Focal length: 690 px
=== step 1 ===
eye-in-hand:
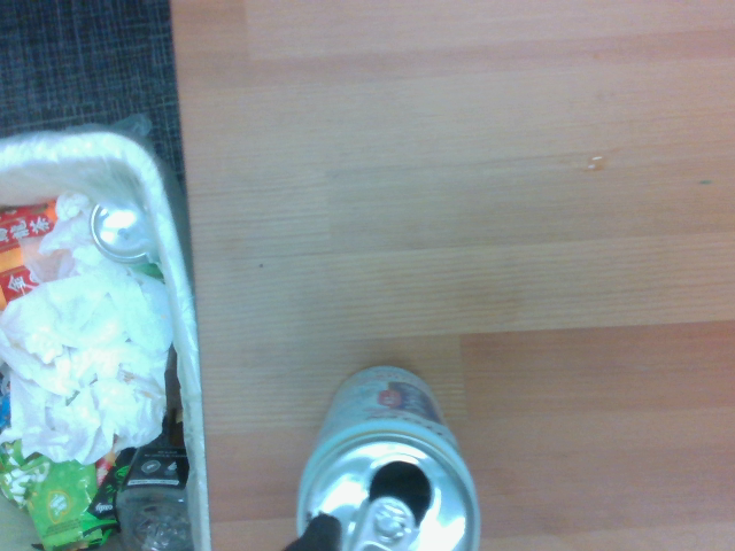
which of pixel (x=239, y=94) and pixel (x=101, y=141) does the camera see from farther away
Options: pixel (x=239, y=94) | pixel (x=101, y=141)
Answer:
pixel (x=101, y=141)
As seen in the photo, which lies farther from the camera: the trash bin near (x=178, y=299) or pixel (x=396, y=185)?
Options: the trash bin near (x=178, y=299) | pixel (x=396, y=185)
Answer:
the trash bin near (x=178, y=299)
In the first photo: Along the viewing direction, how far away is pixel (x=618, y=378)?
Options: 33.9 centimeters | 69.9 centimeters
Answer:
33.9 centimeters
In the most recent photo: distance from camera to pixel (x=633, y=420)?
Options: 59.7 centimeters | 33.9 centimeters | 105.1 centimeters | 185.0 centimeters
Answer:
33.9 centimeters
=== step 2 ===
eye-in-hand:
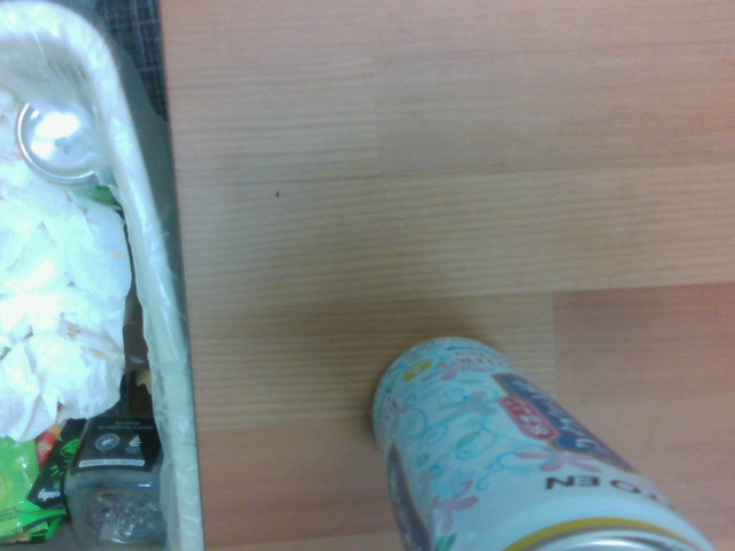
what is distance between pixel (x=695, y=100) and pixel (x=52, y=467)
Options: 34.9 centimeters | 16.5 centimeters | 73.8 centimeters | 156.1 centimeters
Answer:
34.9 centimeters
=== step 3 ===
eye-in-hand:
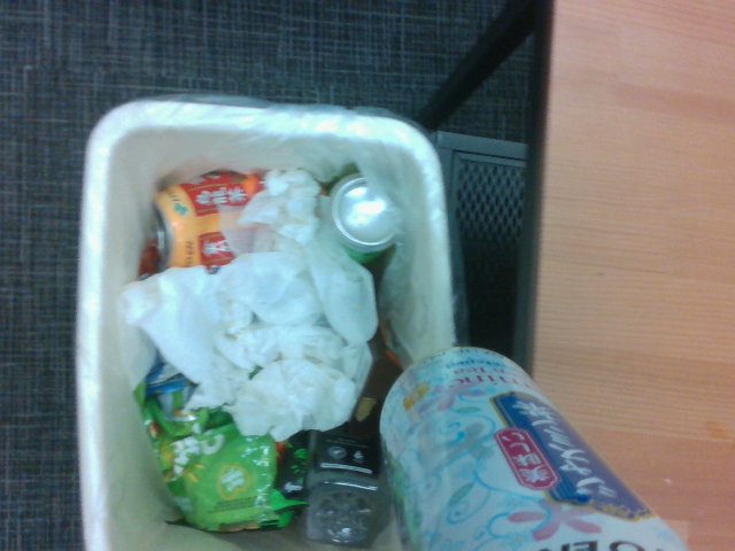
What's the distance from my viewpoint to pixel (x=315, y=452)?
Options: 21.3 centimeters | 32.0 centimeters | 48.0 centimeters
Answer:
48.0 centimeters
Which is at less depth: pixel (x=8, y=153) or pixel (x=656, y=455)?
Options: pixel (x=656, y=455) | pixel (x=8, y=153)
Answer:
pixel (x=656, y=455)
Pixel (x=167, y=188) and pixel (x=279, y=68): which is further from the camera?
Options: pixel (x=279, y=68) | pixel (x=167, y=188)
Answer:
pixel (x=279, y=68)
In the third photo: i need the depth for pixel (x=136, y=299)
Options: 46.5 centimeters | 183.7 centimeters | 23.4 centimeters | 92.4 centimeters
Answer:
46.5 centimeters
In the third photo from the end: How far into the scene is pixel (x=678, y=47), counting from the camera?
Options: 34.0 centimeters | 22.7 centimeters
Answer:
34.0 centimeters
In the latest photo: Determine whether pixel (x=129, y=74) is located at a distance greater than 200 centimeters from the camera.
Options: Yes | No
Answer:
No
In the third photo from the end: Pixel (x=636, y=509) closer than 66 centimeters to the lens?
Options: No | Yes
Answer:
Yes
